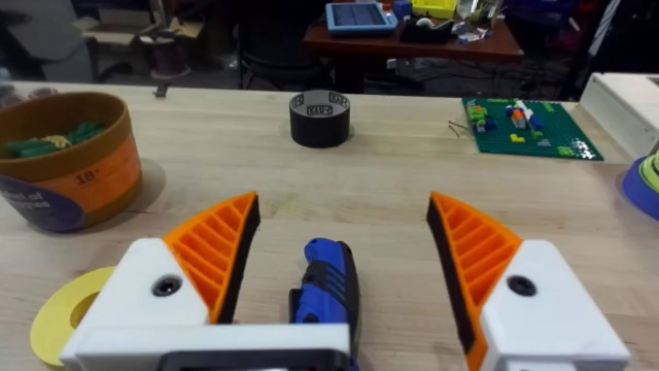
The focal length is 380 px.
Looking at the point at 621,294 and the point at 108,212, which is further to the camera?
the point at 108,212

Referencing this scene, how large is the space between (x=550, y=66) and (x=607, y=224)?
10.715 feet

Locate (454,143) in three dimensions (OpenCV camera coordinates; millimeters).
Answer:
(169, -50, 527)

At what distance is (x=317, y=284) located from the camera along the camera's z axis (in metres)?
0.29

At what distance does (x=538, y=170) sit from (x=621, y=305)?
19.5 centimetres

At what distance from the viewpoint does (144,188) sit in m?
0.44

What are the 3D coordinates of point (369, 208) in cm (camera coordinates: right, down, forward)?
(3.9, 3.2, 41.8)

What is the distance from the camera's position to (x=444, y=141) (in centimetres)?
52.9

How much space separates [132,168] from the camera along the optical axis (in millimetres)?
404

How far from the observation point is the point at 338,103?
52.7 cm

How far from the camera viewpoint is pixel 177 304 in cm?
11.3

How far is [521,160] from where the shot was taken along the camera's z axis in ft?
1.63

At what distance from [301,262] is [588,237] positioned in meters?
0.30

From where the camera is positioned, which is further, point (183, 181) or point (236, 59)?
point (236, 59)

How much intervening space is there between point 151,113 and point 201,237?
0.50 metres

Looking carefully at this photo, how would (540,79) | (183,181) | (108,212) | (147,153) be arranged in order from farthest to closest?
(540,79)
(147,153)
(183,181)
(108,212)

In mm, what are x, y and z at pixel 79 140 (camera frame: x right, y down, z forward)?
(-273, -42, 405)

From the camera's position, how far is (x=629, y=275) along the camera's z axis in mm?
352

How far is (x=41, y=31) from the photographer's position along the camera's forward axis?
3118 millimetres

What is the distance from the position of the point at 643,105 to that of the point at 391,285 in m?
0.45

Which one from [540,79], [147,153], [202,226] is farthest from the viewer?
[540,79]

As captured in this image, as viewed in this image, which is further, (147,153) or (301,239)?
(147,153)

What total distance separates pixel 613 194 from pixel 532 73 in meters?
2.99
